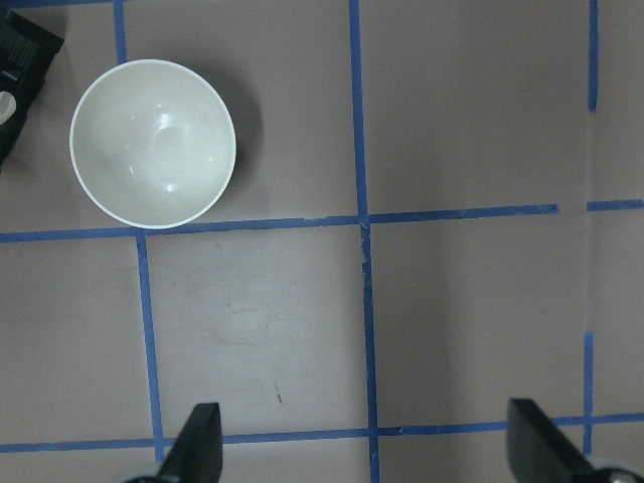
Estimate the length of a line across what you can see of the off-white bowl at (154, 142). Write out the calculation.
True span ≈ 15.2 cm
Edges: (152, 59), (152, 228)
Apparent span = 228 − 59 = 169 px
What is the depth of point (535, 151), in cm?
48.4
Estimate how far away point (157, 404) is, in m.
0.518
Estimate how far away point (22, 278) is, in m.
0.503
